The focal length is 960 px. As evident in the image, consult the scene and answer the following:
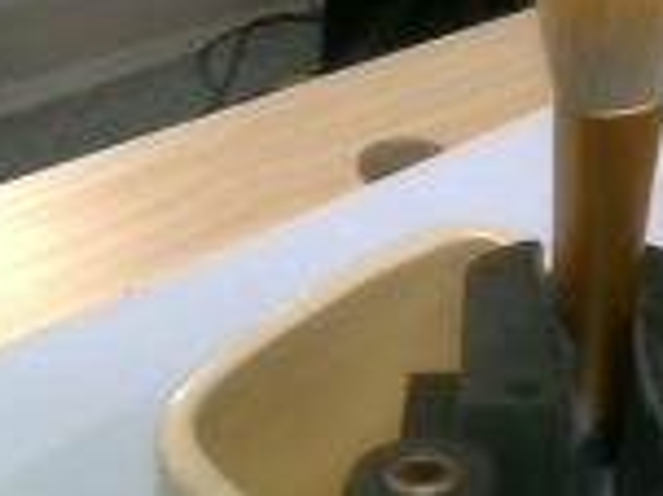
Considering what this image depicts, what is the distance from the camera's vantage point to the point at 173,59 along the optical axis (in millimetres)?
1809

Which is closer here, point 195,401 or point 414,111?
point 195,401

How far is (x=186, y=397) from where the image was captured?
0.142 meters

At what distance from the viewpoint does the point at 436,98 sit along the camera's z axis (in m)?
0.477

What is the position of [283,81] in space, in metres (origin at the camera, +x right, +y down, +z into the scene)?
(-0.080, -0.304, 1.779)

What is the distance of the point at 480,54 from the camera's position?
0.518 meters

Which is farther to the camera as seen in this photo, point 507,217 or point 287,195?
point 287,195

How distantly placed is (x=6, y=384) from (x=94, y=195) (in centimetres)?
12.2

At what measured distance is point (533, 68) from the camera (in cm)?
51.0

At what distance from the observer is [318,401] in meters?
0.171

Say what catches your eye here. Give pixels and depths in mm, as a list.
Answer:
- makeup brush [603,155]: 79 mm
- cream cup [278,419]: 163 mm

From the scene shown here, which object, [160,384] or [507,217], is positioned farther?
[507,217]

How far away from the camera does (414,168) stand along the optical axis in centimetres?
38.9

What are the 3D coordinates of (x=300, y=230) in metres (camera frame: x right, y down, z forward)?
(-0.010, -0.006, 0.351)

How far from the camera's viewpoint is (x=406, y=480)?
70 mm

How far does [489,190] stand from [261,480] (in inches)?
9.28

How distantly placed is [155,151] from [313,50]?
4.926 ft

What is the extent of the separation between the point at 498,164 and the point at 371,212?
0.067m
